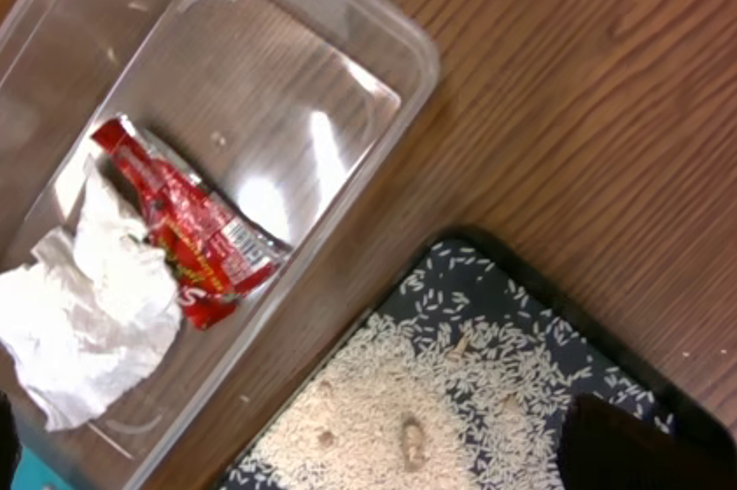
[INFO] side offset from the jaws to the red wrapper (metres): 0.04 left
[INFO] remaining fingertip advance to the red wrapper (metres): 0.23
